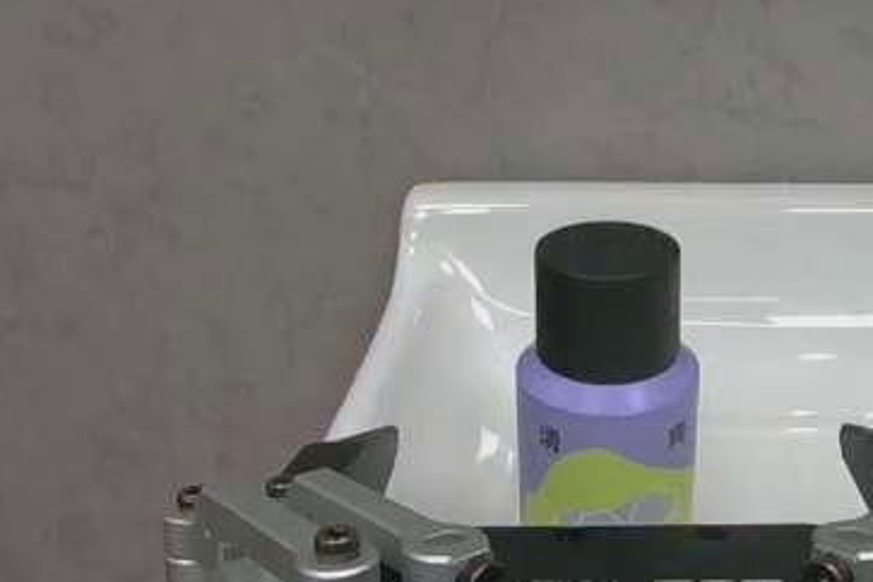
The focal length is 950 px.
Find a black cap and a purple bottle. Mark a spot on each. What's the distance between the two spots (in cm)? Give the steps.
Black cap: at (607, 275), depth ≈ 20.4 cm
Purple bottle: at (607, 376), depth ≈ 20.7 cm
Offset in the image plane ≈ 2.2 cm
Depth offset = 20.7 − 20.4 = 0.3 cm
Straight-line distance = √(offset in the image plane² + depth offset²) = √(2.2² + 0.3²) = 2.2 cm
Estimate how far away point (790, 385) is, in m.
0.36
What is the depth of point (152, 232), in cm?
43.2
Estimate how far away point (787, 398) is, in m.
0.36
